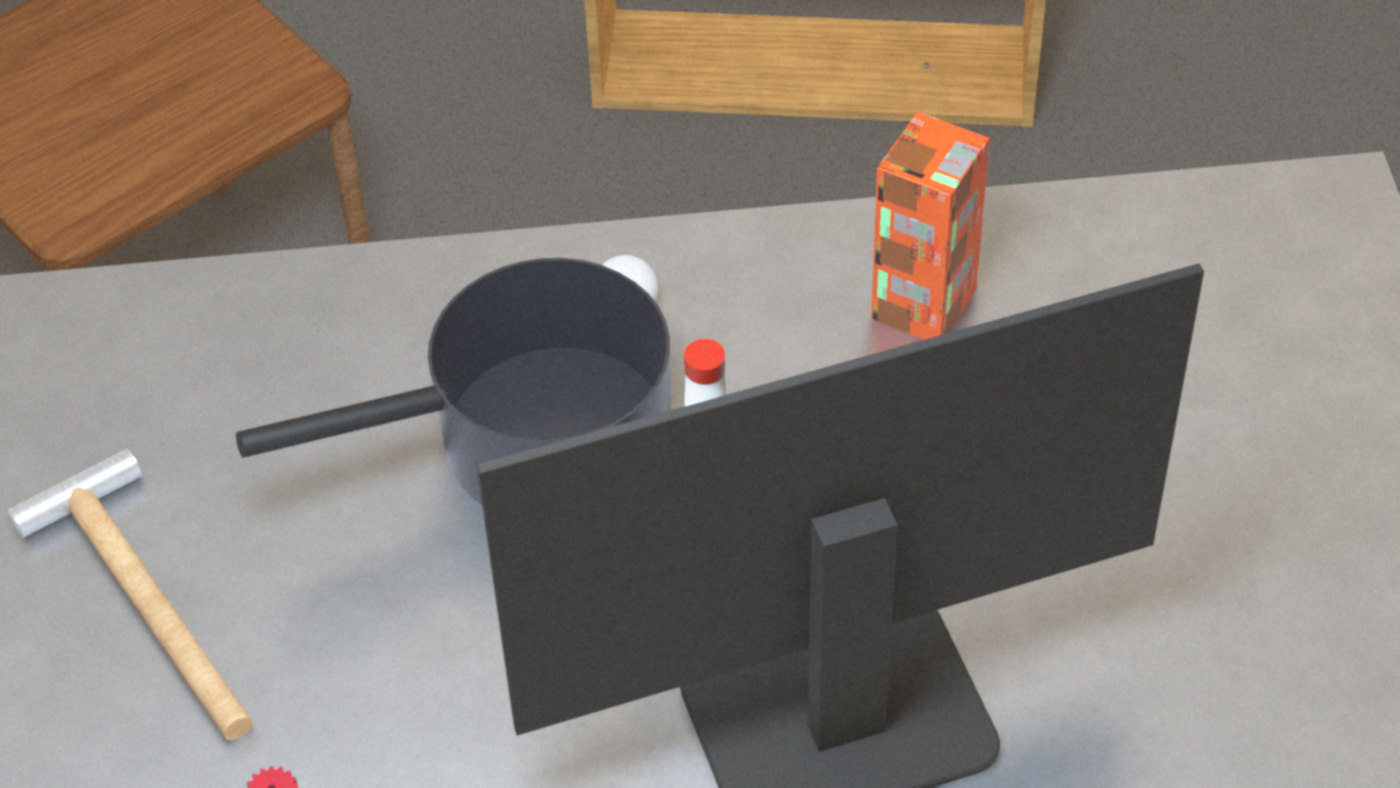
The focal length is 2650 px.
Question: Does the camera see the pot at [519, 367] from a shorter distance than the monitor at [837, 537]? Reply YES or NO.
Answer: NO

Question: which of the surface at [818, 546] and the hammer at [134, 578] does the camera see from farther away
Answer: The hammer at [134, 578]

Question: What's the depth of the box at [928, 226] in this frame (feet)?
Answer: 7.3 ft

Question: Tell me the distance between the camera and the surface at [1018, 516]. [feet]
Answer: 6.4 ft

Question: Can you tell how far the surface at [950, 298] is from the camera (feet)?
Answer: 7.5 ft

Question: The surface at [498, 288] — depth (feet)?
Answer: 7.4 ft

